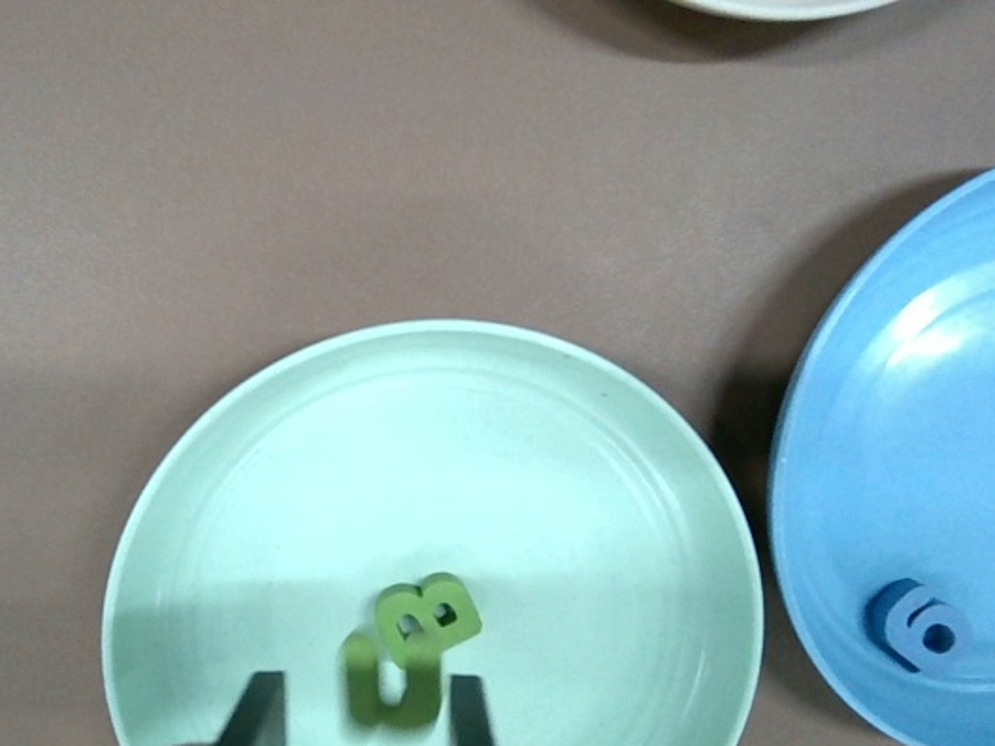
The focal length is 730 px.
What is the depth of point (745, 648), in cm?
21.9
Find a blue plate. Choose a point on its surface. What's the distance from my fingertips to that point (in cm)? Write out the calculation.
Where the fingertips would meet: at (365, 736), depth: about 16.4 cm
Blue plate: at (888, 498), depth: about 23.1 cm
Forward = object depth - fingertip depth = 23.1 - 16.4 = 6.7 cm
Right of the fingertips: about 16.2 cm
Down from the fingertips: about -5.0 cm
Total distance = sqrt(forward^2 + right^2 + down^2) = sqrt(6.7^2 + 16.2^2 + (-5.0)^2) = 18.2 cm
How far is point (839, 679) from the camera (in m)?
0.218
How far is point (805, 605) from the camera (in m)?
0.224
